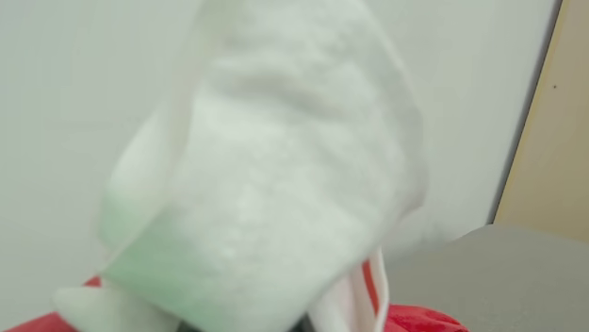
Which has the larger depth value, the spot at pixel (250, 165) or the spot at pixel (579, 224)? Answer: the spot at pixel (579, 224)
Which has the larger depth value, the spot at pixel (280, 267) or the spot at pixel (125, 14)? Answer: the spot at pixel (125, 14)
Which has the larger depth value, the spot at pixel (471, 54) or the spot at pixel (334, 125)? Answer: the spot at pixel (471, 54)
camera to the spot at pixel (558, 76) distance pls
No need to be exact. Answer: approx. 142 cm
